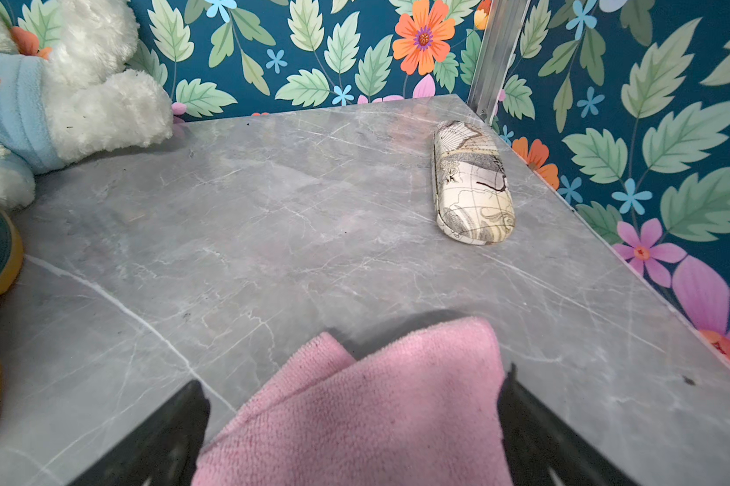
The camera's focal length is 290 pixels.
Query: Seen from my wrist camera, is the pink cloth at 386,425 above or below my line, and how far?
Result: down 1.8 inches
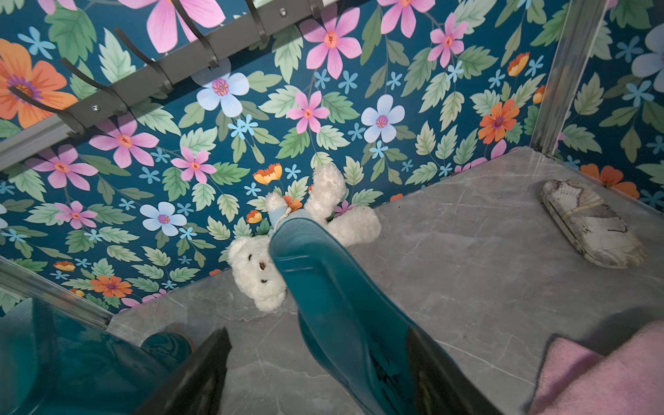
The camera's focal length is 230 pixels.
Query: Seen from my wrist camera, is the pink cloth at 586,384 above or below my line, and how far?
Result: down 6.9 inches
